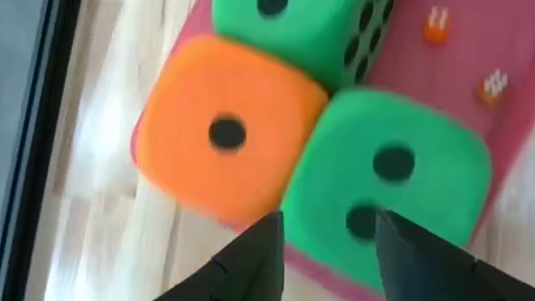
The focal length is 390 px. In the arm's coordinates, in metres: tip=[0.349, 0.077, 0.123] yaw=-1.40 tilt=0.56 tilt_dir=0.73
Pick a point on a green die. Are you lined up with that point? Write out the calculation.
Green die: at (394, 158)
Where the gripper would land: (363, 217)
Error right in the image ~ 0.013 m
Error up in the image ~ 0.024 m
Image right, in the arm's axes = (cos(yaw), sin(yaw)) = (cos(-1.40), sin(-1.40)) = (0.170, -0.985)
Image up, in the arm's axes = (-sin(yaw), cos(yaw)) = (0.985, 0.170)
Move = error right * image right + error up * image up = 0.013 * (0.170, -0.985) + 0.024 * (0.985, 0.170) = (0.026, -0.009) m
Target = tip + move = (0.349, 0.077) + (0.026, -0.009) = (0.375, 0.068) m
Length of the move = sqrt(0.026**2 + (-0.009)**2) = 0.028 m
Lined up (within 0.02 m)? 0.028 >= 0.02, so no
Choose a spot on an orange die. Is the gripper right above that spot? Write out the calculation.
Orange die: at (234, 107)
Where the gripper would land: (363, 217)
Error right in the image ~ -0.056 m
Error up in the image ~ 0.050 m
Image right, in the arm's axes = (cos(yaw), sin(yaw)) = (cos(-1.40), sin(-1.40)) = (0.170, -0.985)
Image up, in the arm's axes = (-sin(yaw), cos(yaw)) = (0.985, 0.170)
Move = error right * image right + error up * image up = -0.056 * (0.170, -0.985) + 0.050 * (0.985, 0.170) = (0.040, 0.064) m
Target = tip + move = (0.349, 0.077) + (0.040, 0.064) = (0.389, 0.141) m
Length of the move = sqrt(0.040**2 + 0.064**2) = 0.075 m
Lined up (within 0.02 m)? 0.075 >= 0.02, so no
